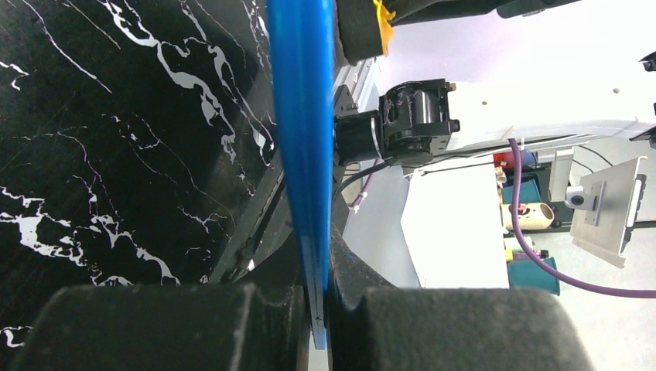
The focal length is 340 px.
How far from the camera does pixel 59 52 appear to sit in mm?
170

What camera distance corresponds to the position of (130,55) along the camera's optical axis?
0.671 feet

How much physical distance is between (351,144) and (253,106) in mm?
146

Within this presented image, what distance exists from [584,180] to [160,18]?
93.0 cm

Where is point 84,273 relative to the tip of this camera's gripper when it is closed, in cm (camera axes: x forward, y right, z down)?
(1.9, -11.8, 2.6)

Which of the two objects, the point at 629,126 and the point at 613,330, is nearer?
the point at 629,126

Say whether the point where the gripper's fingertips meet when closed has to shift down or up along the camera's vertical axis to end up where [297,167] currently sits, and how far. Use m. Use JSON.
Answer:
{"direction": "up", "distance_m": 0.021}

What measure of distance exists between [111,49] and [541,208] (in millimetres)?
3091

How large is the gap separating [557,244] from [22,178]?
122.04 inches

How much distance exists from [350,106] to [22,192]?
412 mm

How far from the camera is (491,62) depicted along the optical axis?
1.989 ft

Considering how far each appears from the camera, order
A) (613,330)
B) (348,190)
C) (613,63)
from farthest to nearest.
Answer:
(613,330) > (613,63) > (348,190)

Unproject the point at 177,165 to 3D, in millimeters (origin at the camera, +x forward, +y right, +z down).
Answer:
(226, -98, -16)

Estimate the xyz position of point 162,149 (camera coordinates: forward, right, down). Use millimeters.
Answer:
(217, -104, -26)

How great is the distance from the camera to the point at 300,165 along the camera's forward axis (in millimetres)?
56

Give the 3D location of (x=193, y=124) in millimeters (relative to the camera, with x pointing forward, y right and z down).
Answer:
(242, -94, -46)

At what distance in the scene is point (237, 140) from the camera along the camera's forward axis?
0.284 m

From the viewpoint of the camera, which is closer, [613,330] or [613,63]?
[613,63]

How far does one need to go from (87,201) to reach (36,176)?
25mm

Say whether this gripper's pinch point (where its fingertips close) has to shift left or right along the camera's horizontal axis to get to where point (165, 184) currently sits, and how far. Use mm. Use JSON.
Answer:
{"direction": "left", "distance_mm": 99}

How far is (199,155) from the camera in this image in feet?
0.803

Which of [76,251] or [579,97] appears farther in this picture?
[579,97]

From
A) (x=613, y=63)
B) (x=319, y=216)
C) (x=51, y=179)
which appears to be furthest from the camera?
(x=613, y=63)

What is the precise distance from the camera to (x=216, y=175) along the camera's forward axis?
0.258 m

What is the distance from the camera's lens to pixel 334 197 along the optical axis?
41.6cm

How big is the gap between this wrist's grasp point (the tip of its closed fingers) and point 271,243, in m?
0.174

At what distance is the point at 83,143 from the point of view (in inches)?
6.88
